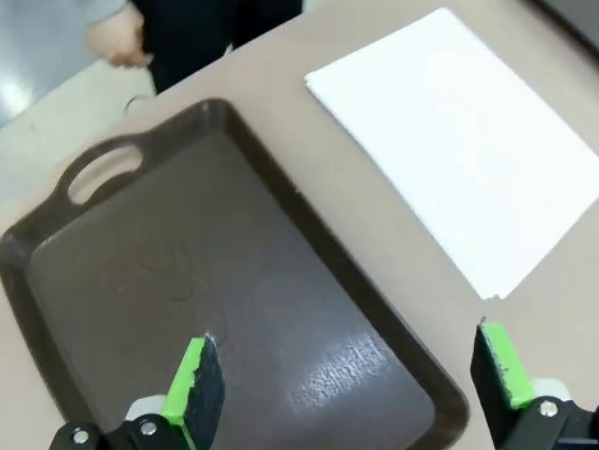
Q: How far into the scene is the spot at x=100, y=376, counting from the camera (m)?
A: 0.375 meters
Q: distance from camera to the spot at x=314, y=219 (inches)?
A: 15.7 inches
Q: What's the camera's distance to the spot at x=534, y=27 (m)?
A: 0.515 meters
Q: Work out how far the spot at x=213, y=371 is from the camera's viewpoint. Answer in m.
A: 0.136 meters
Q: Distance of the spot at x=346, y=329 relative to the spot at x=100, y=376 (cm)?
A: 22.5 centimeters
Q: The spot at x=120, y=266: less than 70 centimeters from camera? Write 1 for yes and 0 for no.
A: 1
